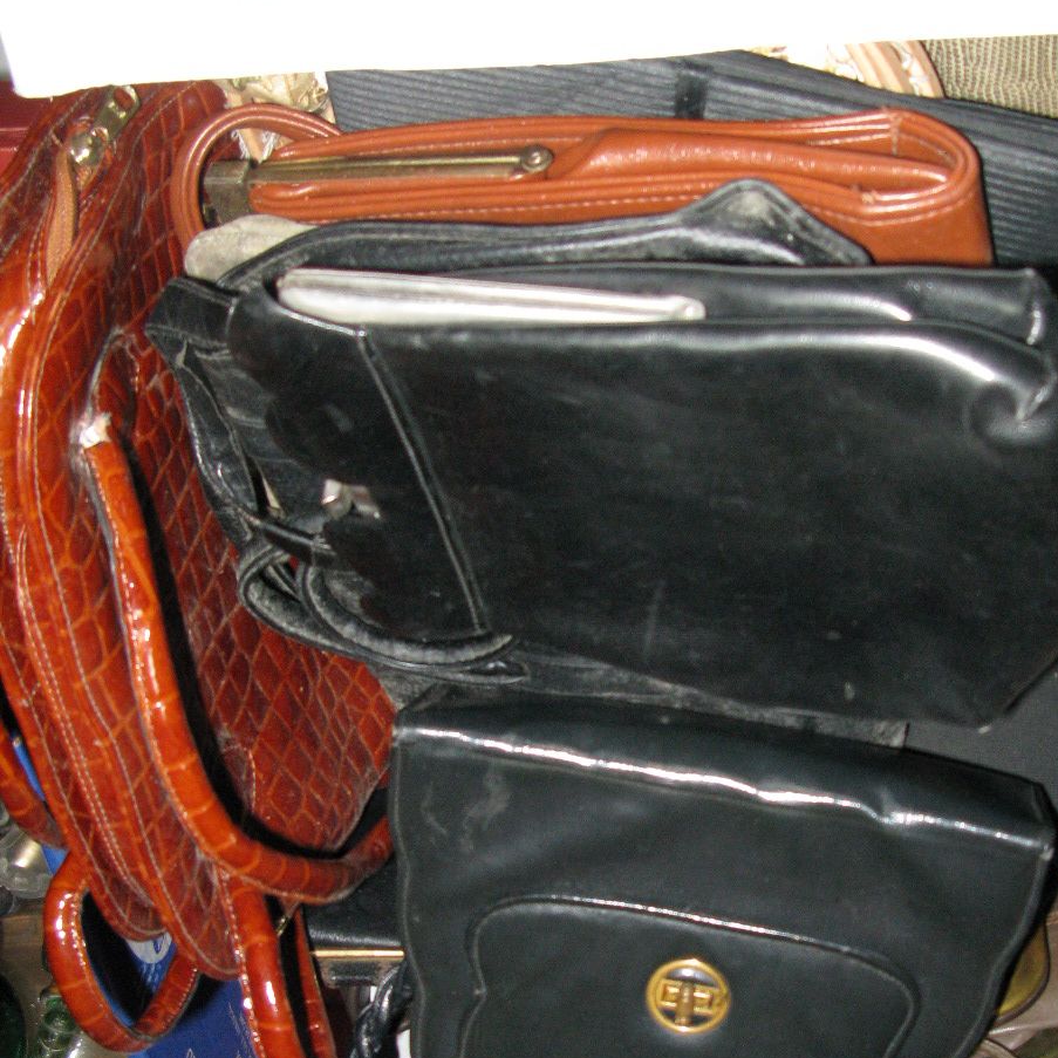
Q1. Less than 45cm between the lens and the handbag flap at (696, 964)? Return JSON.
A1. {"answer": false}

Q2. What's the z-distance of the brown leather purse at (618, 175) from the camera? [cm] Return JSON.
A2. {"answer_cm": 57.8}

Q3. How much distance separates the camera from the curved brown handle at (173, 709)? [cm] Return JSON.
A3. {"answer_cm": 64.0}

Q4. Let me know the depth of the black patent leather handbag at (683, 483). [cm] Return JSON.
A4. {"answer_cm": 56.4}

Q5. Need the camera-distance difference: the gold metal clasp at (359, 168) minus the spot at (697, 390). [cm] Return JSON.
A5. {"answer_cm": 8.1}

